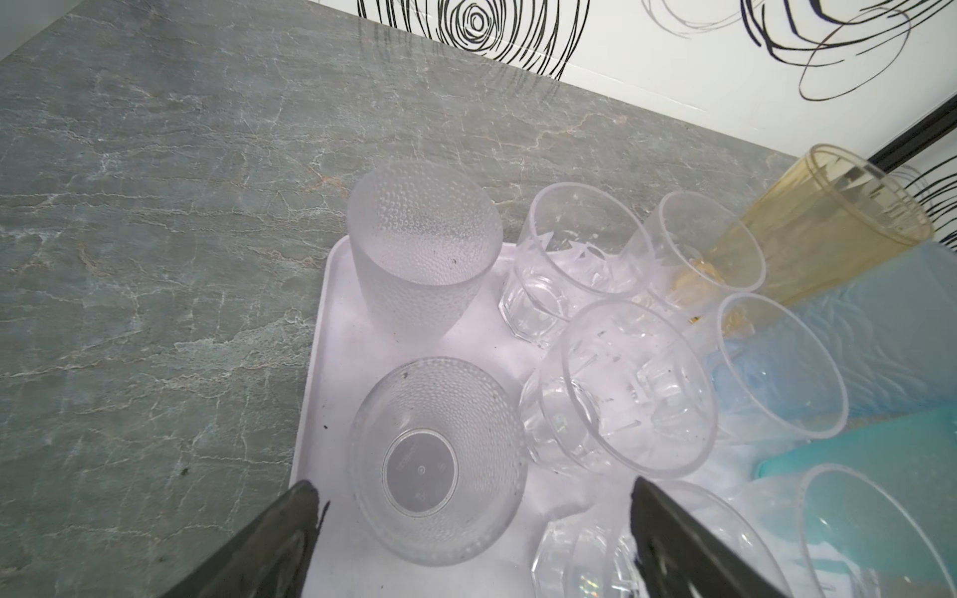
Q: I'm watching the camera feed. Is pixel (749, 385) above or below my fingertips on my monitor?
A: In the image, pixel (749, 385) is above the fingertips.
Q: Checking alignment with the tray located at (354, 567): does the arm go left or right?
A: It's left for the tray located at (354, 567).
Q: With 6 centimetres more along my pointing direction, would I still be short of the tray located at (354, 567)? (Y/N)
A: N
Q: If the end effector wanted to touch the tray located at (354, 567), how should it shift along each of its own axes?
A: Go 6.2 centimetres left, 10.4 centimetres down and 3.7 centimetres forward.
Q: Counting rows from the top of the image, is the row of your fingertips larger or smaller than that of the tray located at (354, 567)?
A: The row number is smaller for the fingertips.
